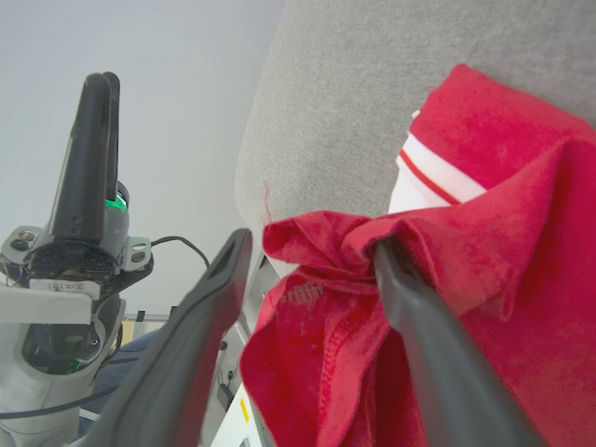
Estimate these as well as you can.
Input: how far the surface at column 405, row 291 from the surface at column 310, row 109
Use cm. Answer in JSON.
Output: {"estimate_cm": 24.9}
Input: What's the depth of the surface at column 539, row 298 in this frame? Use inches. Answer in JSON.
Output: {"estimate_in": 4.2}
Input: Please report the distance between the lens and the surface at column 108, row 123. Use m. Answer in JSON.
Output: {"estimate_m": 0.164}
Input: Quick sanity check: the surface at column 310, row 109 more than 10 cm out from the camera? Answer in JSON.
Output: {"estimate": true}
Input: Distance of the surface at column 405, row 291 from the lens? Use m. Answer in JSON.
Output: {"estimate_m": 0.079}
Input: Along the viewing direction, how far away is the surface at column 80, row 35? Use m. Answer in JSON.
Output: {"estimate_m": 0.582}
